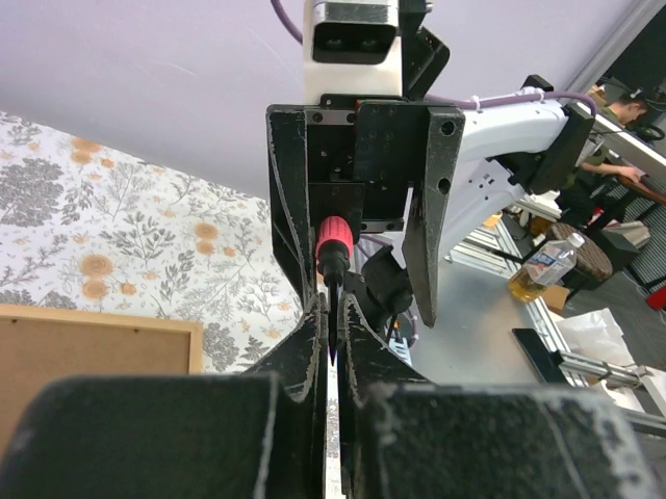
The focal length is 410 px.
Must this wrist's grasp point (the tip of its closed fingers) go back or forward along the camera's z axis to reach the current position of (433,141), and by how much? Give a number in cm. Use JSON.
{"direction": "forward", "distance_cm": 8.1}

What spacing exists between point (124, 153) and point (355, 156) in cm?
64.1

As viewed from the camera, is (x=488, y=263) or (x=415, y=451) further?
(x=488, y=263)

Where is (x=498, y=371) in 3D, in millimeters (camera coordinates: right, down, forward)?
(302, 229, 768)

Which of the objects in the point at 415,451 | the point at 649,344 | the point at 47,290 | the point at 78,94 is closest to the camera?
the point at 415,451

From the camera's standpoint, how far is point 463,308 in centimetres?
86.0

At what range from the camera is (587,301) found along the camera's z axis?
3028mm

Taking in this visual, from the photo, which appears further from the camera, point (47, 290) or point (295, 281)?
point (47, 290)

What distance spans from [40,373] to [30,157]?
383 mm

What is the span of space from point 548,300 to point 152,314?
1.754 metres

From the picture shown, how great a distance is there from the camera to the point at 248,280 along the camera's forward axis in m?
0.654

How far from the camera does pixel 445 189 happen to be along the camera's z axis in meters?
0.239

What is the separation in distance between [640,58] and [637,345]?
2.787 metres

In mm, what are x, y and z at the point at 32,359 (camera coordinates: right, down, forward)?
(-328, 116, 431)

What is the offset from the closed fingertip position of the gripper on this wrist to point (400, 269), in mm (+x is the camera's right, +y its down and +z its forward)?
(92, 8, 452)

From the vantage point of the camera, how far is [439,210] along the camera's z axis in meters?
0.237

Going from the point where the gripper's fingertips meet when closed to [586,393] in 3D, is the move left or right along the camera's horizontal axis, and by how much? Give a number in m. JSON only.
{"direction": "right", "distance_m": 0.022}

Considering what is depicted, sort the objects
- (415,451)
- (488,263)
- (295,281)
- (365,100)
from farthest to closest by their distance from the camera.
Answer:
(488,263), (295,281), (365,100), (415,451)

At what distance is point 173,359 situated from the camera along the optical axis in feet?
1.638

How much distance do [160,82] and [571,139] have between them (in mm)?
653

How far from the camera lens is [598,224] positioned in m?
3.478

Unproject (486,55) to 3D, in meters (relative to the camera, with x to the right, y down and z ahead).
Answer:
(0.266, -0.353, 0.732)

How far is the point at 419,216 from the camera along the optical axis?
24.5 cm

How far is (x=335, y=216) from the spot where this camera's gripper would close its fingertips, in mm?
116

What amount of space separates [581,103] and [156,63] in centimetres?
64.9

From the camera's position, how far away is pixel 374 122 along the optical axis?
235 millimetres
